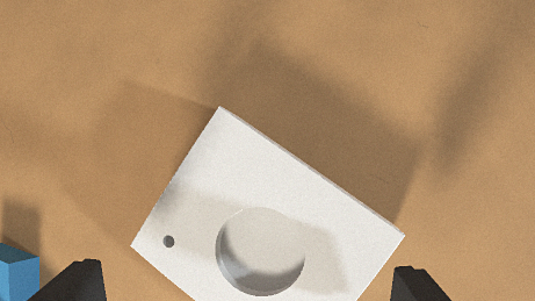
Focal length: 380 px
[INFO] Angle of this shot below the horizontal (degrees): 79 degrees
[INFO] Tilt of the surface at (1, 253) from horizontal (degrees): 89 degrees
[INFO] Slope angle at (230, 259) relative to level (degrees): 1 degree
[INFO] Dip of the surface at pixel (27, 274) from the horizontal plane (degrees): 90 degrees
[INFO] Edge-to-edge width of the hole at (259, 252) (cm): 4 centimetres
